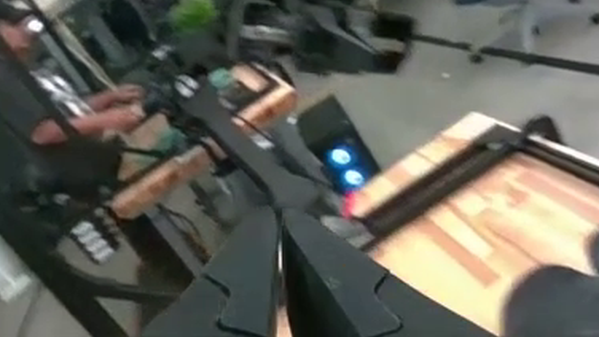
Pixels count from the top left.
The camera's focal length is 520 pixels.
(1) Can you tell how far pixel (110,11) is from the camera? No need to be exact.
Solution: 4.4 meters
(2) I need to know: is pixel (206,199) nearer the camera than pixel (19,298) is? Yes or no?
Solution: yes
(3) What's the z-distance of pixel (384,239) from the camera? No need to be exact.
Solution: 0.9 meters
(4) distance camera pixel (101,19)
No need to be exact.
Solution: 4.4 meters
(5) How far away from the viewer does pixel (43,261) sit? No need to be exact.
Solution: 0.8 meters
